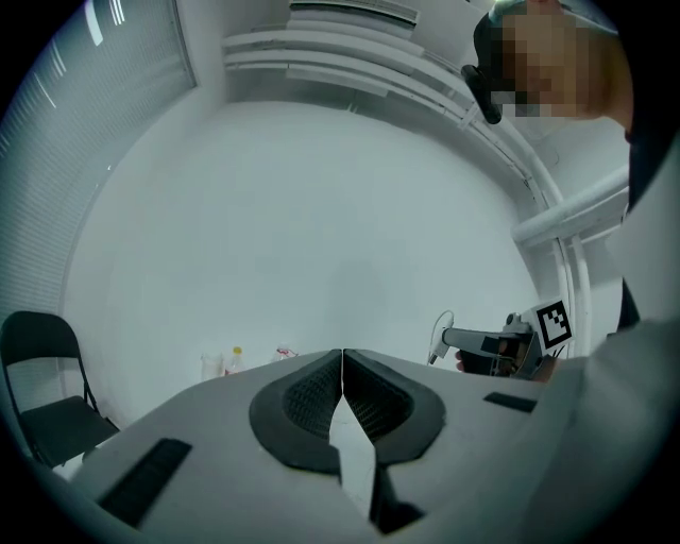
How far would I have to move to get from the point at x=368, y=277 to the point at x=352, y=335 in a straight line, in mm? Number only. 238
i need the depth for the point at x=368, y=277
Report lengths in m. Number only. 0.654
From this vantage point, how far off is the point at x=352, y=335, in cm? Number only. 58.2
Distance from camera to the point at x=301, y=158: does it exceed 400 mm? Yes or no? yes
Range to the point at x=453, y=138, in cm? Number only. 127.6
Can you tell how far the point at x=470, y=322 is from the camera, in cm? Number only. 70.0
